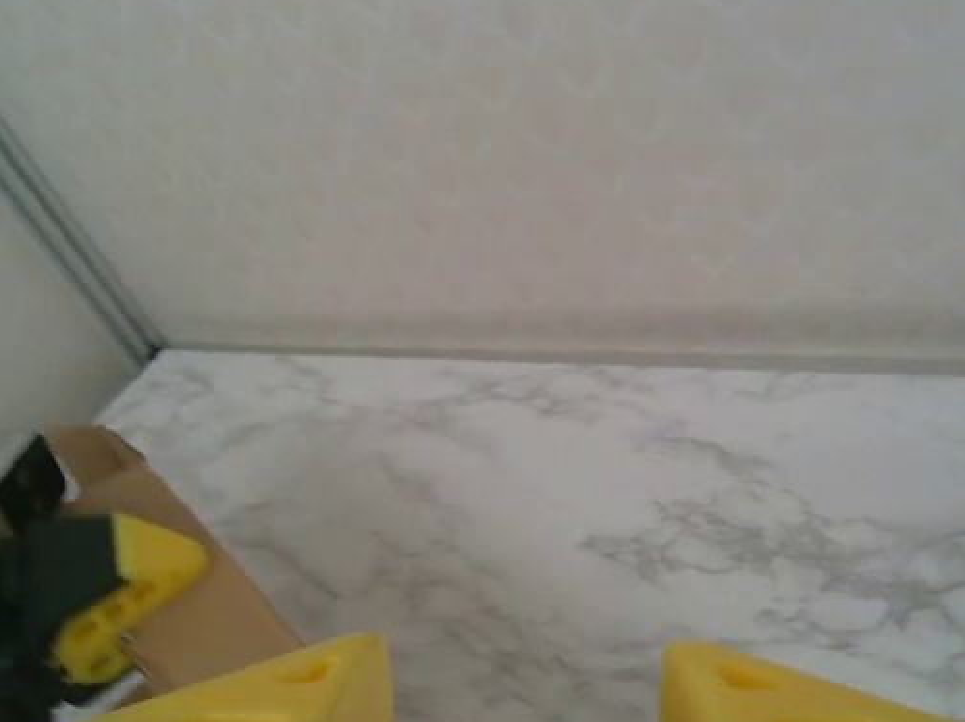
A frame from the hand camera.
> How far is the cardboard located at <172, 649> from my fingertips? (Unit: centimetres) Leave out the unit.
24.3
